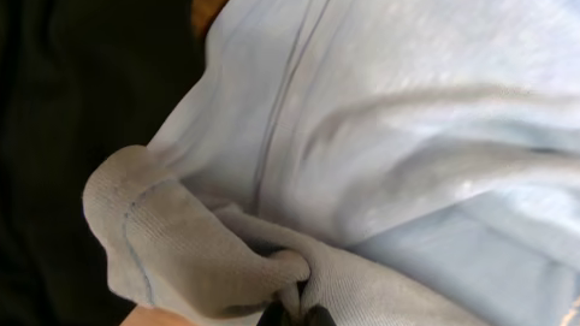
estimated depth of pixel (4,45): 14.1cm
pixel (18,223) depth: 15.7cm
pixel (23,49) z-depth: 14.4cm
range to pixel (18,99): 14.6cm
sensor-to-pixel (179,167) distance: 15.9cm
